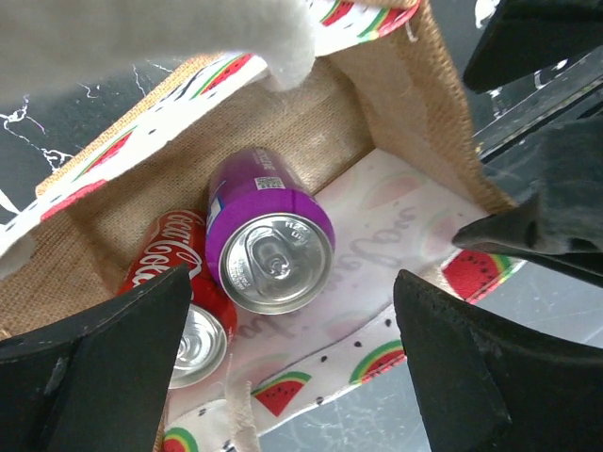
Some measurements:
The camera is separated from the red Coca-Cola can near (213, 298) by 180 millimeters.
Ignoring sideways offset, the bag near (415, 122) is ahead of the fingertips along the tool axis by 76 millimeters.
The off-center distance of the red Coca-Cola can near (213, 298) from the gripper centerline is 38 millimeters left.
To be in line with the purple can near (270, 235), the fingertips should slide 9 millimeters left.
The gripper's remaining advance to be level with the purple can near (270, 235) is 22 millimeters.
